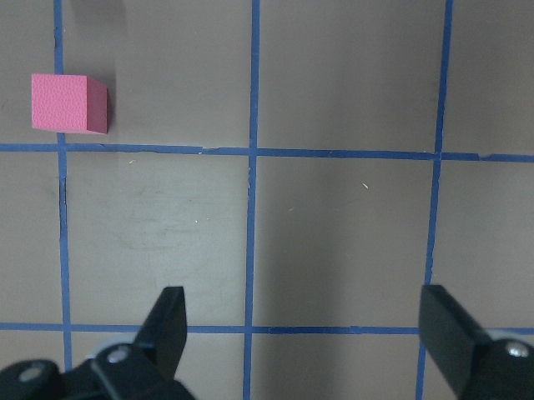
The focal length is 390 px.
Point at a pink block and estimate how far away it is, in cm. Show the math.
Location: (69, 103)
Endpoints: (68, 133), (70, 75)
Size in the image = √((70 − 68)² + (133 − 75)²) = 58 px
Real size ≈ 6.2 cm
Distance from the camera = focal length × real size / size in the image = 390 × 6.2 / 58 = 41.7 cm
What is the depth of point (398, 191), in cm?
51.1
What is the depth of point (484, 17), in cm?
48.8
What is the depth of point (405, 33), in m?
0.487
